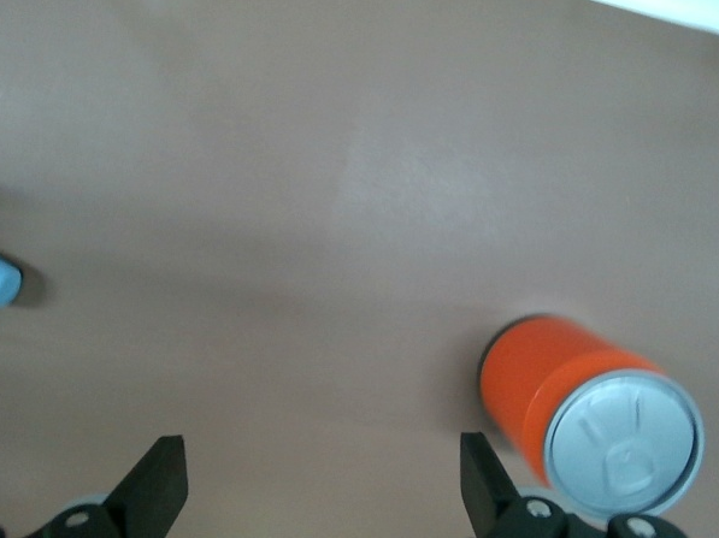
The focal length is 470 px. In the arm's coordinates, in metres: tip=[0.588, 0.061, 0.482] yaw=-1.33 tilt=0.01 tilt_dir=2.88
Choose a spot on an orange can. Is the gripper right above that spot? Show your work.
Orange can: pixel (596, 418)
Going straight down, the gripper lands at: (345, 269)
Offset right in the image ≈ 0.253 m
Offset up in the image ≈ -0.128 m
Image right, in the arm's axes = (cos(yaw), sin(yaw)) = (cos(-1.33), sin(-1.33)) = (0.238, -0.971)
Image up, in the arm's axes = (-sin(yaw), cos(yaw)) = (0.971, 0.238)
Move = offset right × image right + offset up × image up = 0.253 × (0.238, -0.971) + (-0.128) × (0.971, 0.238) = (-0.064, -0.276) m
New position = tip + move = (0.588, 0.061) + (-0.064, -0.276) = (0.524, -0.215) m
Distance to move = √((-0.064)² + (-0.276)²) = 0.283 m
Lined up (within 0.02 m)? 0.283 ≥ 0.02, so no
